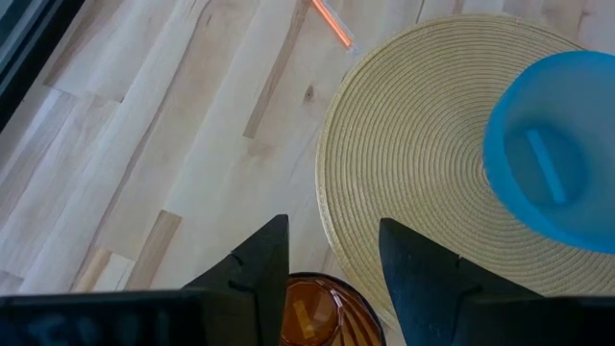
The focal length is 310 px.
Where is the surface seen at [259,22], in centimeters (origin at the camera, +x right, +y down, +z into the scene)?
(-5.6, -17.0, 34.4)

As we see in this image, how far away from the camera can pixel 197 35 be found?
1.110 feet

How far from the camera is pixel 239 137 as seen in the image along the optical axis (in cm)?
31.3

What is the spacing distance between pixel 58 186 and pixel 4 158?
63mm

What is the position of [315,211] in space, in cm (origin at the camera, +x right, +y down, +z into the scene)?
(0.5, 3.4, 29.9)

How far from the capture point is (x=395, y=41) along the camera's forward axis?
339 millimetres

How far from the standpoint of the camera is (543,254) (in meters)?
0.293

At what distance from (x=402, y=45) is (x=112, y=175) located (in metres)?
0.328

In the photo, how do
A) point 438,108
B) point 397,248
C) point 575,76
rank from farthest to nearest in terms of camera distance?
point 438,108 > point 575,76 > point 397,248

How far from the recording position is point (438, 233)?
295 millimetres

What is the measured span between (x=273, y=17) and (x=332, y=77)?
0.097 meters

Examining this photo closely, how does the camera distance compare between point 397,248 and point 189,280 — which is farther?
point 189,280

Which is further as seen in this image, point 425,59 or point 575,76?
point 425,59

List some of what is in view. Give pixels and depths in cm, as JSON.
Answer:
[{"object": "blue utensil", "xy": [545, 165], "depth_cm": 31.0}, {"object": "orange stick", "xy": [332, 22], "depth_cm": 34.3}, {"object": "amber cup", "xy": [312, 309], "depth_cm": 27.3}]

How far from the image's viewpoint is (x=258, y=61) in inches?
13.11

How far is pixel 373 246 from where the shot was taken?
11.40 inches

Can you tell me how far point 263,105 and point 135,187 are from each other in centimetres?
15.0

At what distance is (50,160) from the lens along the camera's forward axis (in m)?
0.304
